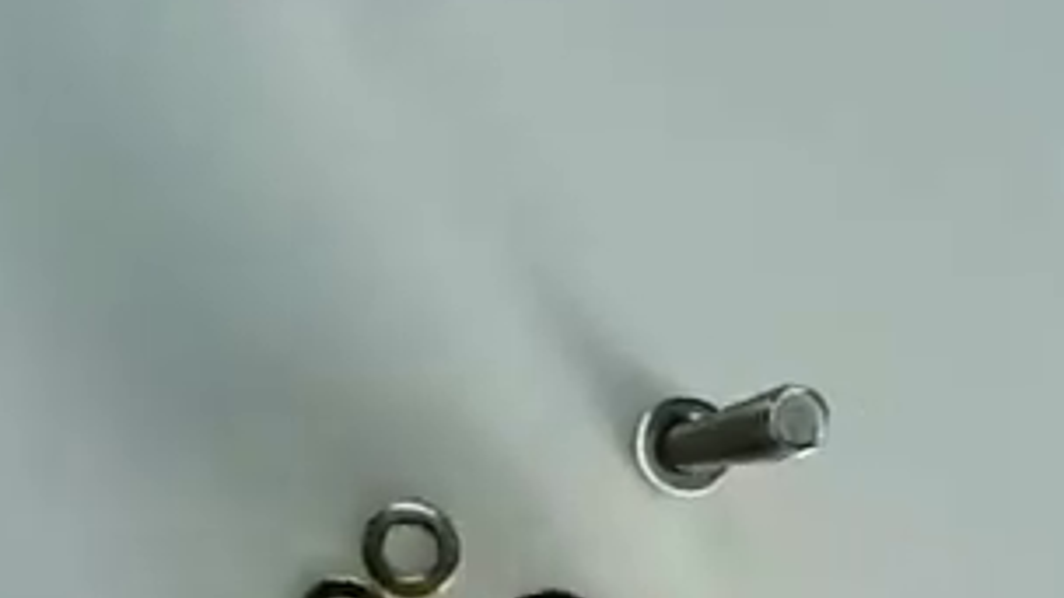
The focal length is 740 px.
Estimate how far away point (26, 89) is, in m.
0.157
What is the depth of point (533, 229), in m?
0.153
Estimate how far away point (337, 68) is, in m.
0.160
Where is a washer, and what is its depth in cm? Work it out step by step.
Position in the image: (407, 515)
Edge pixels: (362, 550), (460, 550)
Span in the image = 460 - 362 = 98 px
Physical span: about 1.9 cm
Distance = focal length * physical span / span in the image = 740 * 1.9 / 98 = 14.3 cm
